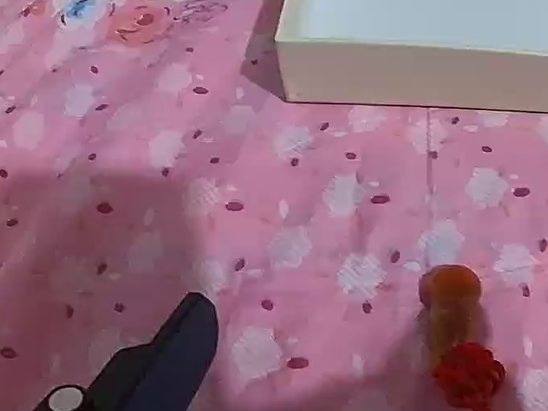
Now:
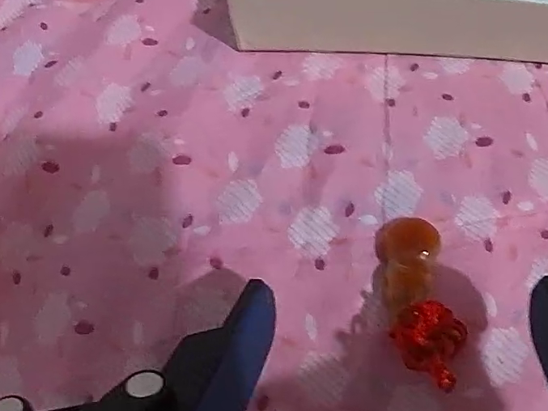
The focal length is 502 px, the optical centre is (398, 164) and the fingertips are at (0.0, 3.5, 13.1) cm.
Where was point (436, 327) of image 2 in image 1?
[477, 367]
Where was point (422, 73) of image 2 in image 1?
[462, 125]
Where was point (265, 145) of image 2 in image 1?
[313, 194]
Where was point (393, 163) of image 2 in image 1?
[436, 212]
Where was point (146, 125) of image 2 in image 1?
[199, 171]
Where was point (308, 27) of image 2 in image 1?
[354, 80]
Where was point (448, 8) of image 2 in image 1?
[488, 63]
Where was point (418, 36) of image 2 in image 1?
[459, 90]
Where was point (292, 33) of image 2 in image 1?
[339, 86]
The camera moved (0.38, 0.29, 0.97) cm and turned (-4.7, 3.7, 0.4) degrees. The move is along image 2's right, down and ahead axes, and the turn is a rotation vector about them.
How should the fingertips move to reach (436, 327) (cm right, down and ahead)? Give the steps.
Same point in image 1: (477, 367)
Lens distortion: too large to triangulate
Depth by eye: about 12.5 cm
Right of the camera: about 1.0 cm
Down from the camera: about 4.2 cm
Offset = (right, down, depth) - fingertips = (1.0, 4.2, 12.5) - (0.0, 3.5, 13.1) = (1.0, 0.7, -0.6) cm
Between the fingers? yes
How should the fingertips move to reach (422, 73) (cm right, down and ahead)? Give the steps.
Same point in image 1: (462, 125)
Lens distortion: too large to triangulate
Depth by eye: about 18.9 cm
Right of the camera = (x - centre x) * depth / focal length = (422 - 398) * 18.9 / 502 = 0.9 cm
Down from the camera = (y - centre y) * depth / focal length = (73 - 164) * 18.9 / 502 = -3.4 cm
Offset = (right, down, depth) - fingertips = (0.9, -3.4, 18.9) - (0.0, 3.5, 13.1) = (0.9, -6.9, 5.8) cm
Between the fingers? no
